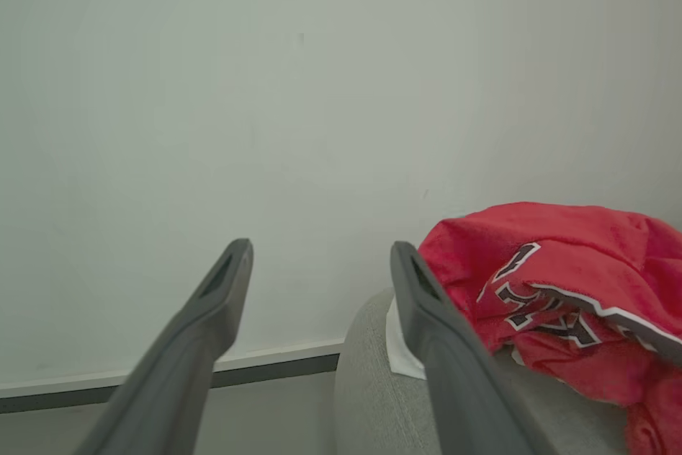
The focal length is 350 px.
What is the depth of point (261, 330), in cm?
65.2
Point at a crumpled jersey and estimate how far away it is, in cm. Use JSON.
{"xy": [585, 280], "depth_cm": 16.6}
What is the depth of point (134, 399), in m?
0.061
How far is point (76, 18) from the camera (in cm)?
44.0
